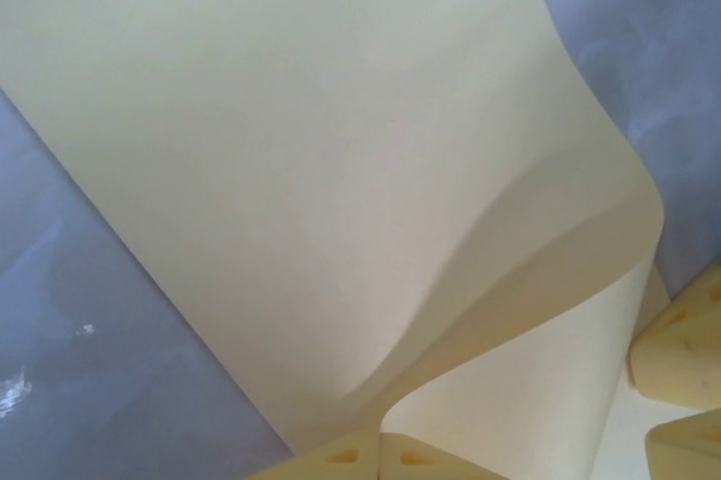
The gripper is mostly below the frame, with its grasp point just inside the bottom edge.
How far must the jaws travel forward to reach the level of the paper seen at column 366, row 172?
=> The forward distance from the fingertips along the gripper's axis to the paper seen at column 366, row 172 is 2.5 cm.
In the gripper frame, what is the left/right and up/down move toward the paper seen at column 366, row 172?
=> To line the gripper up with the paper seen at column 366, row 172, it should move 0.3 cm to the left and 4.8 cm up.
